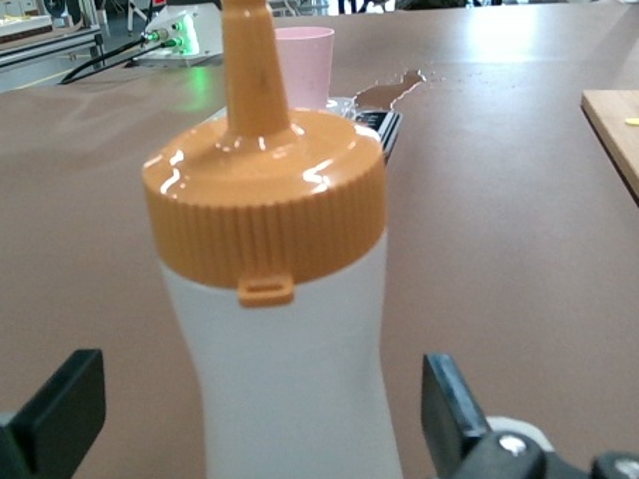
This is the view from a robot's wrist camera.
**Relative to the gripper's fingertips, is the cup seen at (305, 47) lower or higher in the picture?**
Higher.

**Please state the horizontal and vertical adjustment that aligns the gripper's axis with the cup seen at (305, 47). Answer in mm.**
Right 16 millimeters; up 131 millimeters.

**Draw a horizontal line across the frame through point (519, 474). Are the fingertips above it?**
Yes.

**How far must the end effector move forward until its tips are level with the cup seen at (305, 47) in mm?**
Approx. 376 millimeters.

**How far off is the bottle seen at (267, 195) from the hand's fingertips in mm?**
Approx. 87 millimeters.

